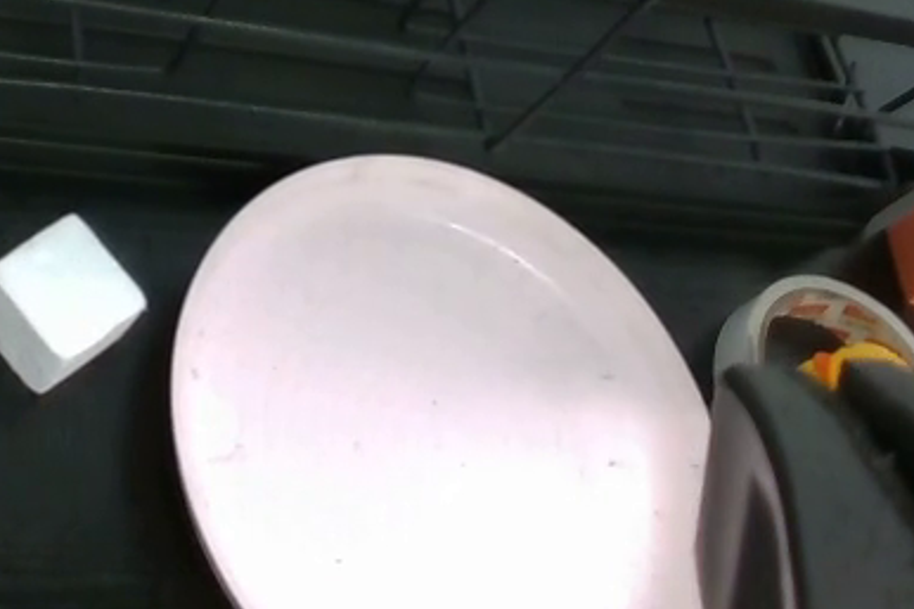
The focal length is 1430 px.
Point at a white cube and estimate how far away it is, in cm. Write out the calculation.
Position in the image: (53, 302)
Opposite edges: (14, 249), (95, 354)
Span in pixels = sqrt((95 - 14)**2 + (354 - 249)**2) = 133 px
Real span ~ 3.8 cm
Depth = focal length * real span / span in pixels = 1430 * 3.8 / 133 = 40.9 cm
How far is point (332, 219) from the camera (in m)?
0.480
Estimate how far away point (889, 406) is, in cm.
10.1
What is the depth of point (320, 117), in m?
0.487
